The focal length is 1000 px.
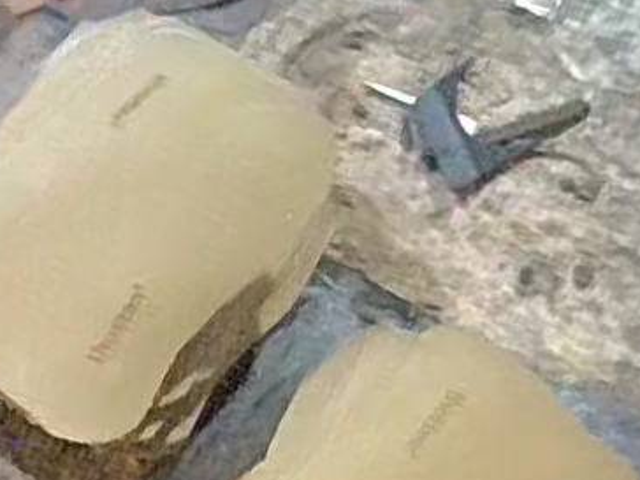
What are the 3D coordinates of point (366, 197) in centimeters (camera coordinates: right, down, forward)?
(3.5, -3.2, 76.0)

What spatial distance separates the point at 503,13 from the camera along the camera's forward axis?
83.8 cm

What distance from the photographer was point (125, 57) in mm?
651

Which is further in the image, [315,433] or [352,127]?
[352,127]

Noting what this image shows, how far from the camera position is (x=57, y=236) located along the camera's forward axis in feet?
1.88

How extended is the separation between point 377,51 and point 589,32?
0.18 meters

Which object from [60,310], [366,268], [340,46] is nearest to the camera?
[60,310]

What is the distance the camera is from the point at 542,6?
842 millimetres

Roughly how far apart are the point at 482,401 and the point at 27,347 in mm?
273

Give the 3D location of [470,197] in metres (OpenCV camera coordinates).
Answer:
(0.113, -0.032, 0.759)

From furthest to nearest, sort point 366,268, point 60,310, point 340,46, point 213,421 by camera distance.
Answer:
point 340,46, point 366,268, point 213,421, point 60,310

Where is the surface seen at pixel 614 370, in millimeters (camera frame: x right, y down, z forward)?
(204, 90, 702)

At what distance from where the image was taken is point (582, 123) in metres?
0.79

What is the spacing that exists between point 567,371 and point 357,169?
0.21 metres

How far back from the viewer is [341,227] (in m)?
0.75

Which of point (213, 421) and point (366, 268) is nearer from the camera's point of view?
point (213, 421)

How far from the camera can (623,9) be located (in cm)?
84.3

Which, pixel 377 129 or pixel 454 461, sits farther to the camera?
pixel 377 129

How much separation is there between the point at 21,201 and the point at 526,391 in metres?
0.33

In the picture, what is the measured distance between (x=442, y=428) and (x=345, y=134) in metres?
0.26

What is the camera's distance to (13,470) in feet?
2.03

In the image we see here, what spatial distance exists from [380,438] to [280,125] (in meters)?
0.20

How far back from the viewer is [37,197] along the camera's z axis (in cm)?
57.8
